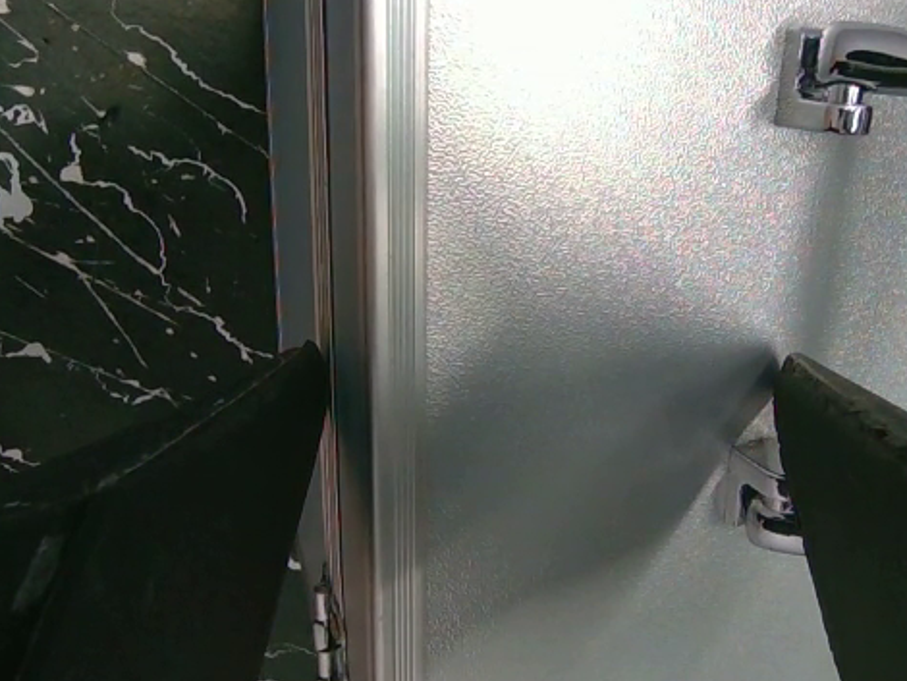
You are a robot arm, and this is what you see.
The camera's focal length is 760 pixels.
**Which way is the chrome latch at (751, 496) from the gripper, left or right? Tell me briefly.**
The chrome latch at (751, 496) lies to the gripper's right.

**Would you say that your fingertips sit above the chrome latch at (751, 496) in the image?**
Yes.

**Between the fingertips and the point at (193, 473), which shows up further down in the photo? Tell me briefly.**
In the photo, the point at (193, 473) appears further down.

